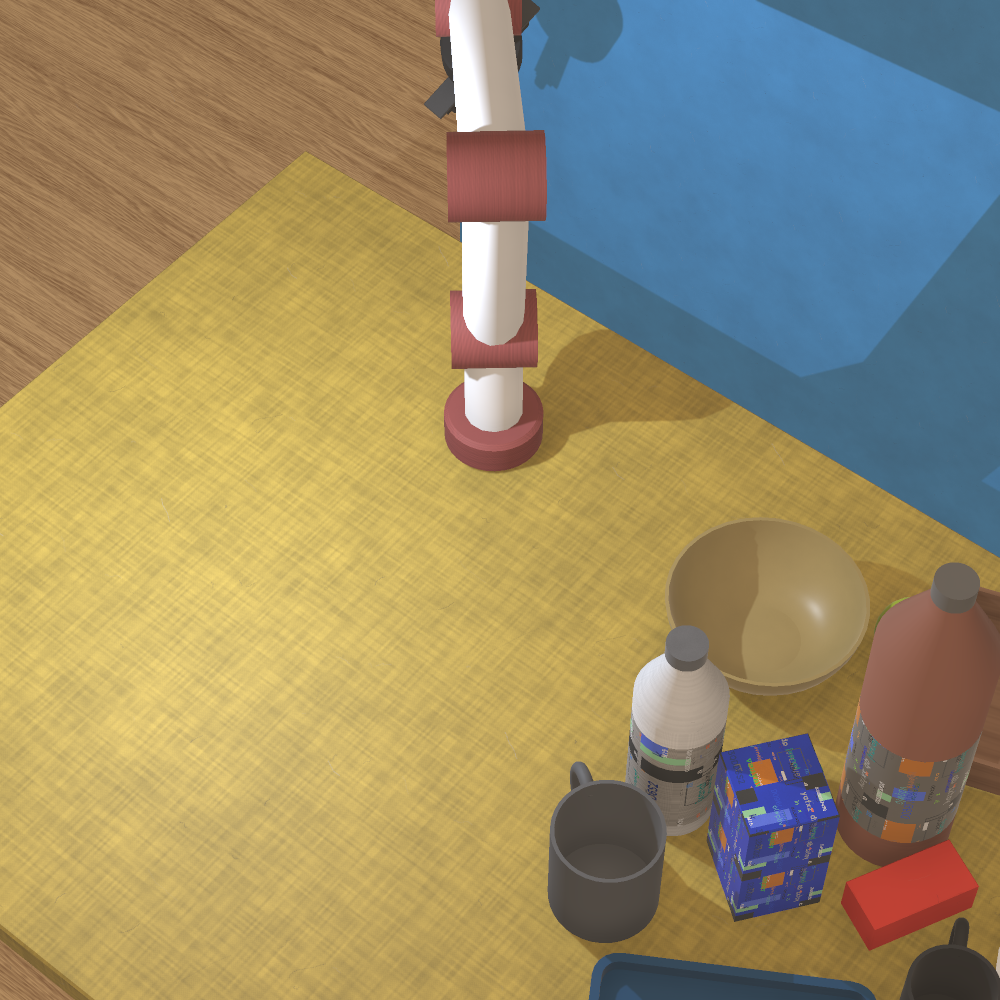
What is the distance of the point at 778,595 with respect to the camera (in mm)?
1896

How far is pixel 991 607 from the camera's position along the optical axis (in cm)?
187.5

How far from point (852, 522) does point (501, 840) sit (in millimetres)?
416

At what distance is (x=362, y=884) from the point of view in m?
1.746

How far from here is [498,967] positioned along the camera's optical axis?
5.596 ft

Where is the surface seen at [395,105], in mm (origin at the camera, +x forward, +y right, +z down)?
(3124, -139, -524)

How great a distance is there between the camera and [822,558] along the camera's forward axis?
1.876m

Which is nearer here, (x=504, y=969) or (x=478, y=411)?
(x=504, y=969)

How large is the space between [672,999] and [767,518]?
0.403m

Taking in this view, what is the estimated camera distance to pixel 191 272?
2.116m

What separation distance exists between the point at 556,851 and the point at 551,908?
9.2 cm

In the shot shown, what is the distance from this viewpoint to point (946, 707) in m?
1.574

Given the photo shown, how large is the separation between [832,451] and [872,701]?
803mm

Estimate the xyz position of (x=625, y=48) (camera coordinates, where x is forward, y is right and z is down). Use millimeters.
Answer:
(2196, 117, -422)

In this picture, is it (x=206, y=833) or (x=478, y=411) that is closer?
(x=206, y=833)

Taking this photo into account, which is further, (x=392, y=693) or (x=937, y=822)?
(x=392, y=693)

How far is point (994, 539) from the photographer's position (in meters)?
2.318
